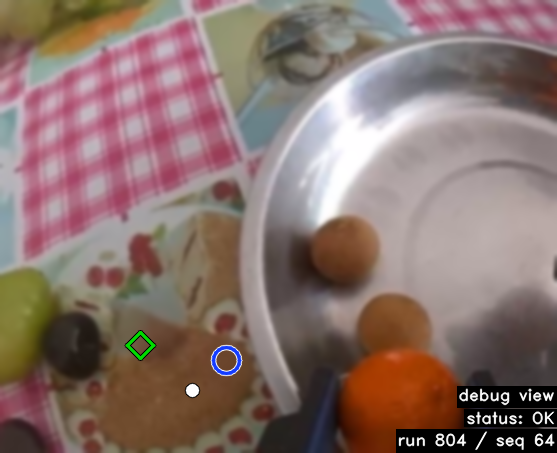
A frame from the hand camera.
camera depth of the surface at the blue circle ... 16.6 centimetres
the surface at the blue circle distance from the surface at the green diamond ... 3.8 centimetres
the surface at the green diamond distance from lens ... 17.3 centimetres
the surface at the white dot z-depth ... 16.2 centimetres
